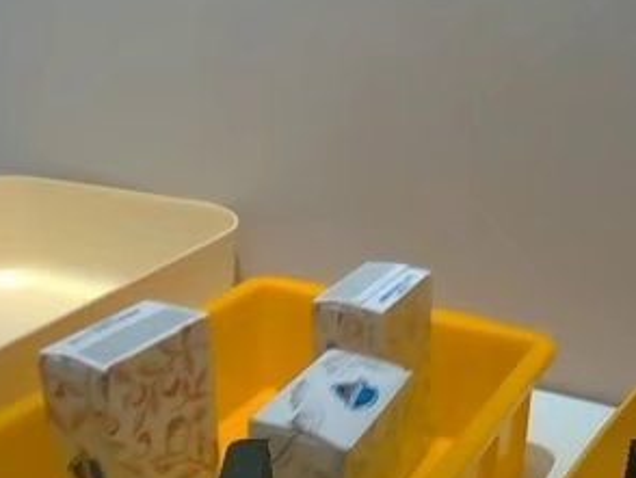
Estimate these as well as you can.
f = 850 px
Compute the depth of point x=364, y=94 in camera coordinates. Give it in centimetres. 52.5 centimetres or so.
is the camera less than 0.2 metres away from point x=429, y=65 no
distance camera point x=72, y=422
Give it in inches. Around 12.8 inches.
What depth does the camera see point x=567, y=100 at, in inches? Estimated at 18.3 inches.
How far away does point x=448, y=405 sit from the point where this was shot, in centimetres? 44.1 centimetres from the camera.
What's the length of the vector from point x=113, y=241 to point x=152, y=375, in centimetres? Roughly 32.8 centimetres.
